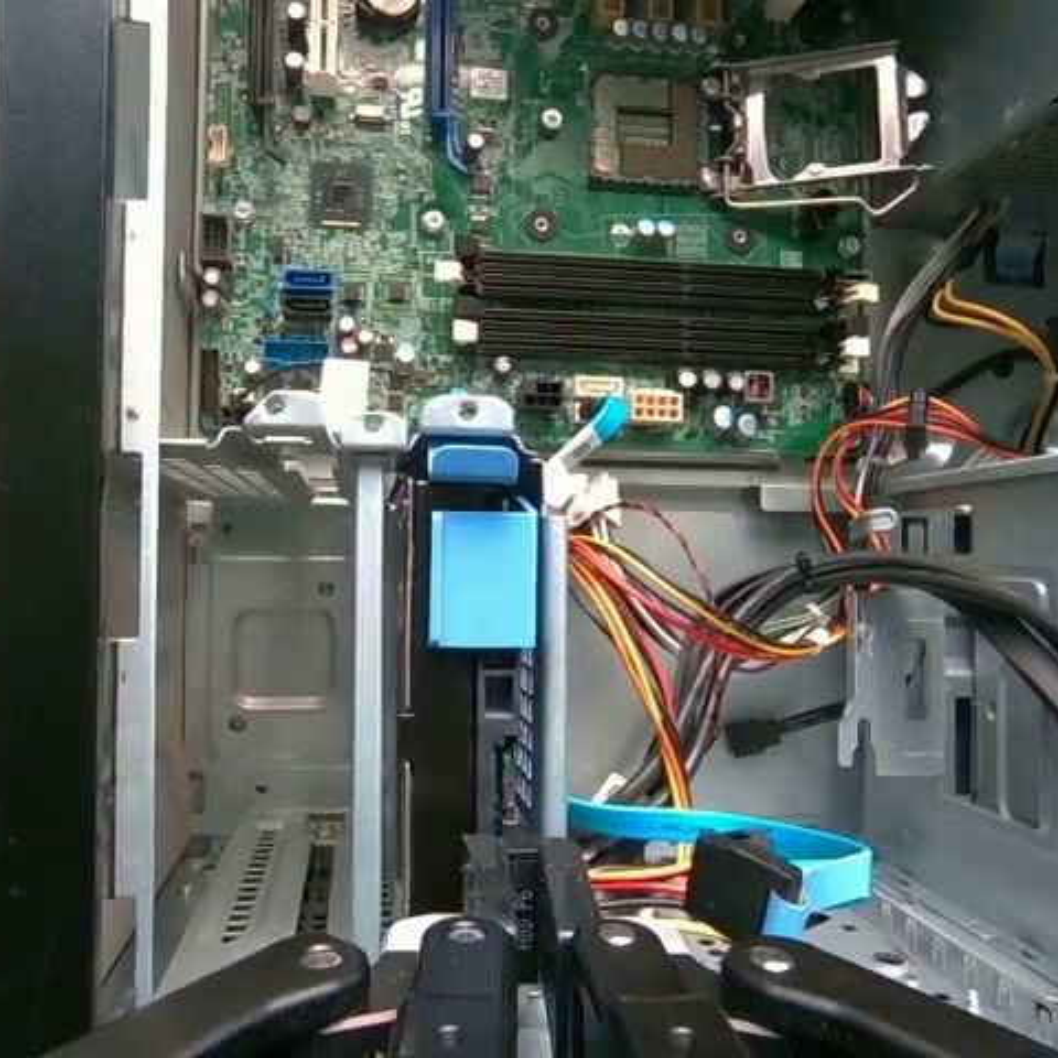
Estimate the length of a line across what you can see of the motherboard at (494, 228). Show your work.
True size ≈ 24.1 cm
Endpoints: (201, 228), (865, 228)
Size in pixels = 865 − 201 = 664 px
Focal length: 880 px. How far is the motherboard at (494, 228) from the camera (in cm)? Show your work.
Distance = focal length × true size ÷ size in pixels = 880 × 24.1 ÷ 664 = 31.9 cm
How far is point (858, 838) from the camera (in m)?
0.33
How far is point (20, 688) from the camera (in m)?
0.14
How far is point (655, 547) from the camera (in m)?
0.33
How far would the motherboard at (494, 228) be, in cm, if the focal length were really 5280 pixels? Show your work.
Distance = focal length × true size ÷ size in pixels = 5280 × 24.1 ÷ 664 = 191.6 cm
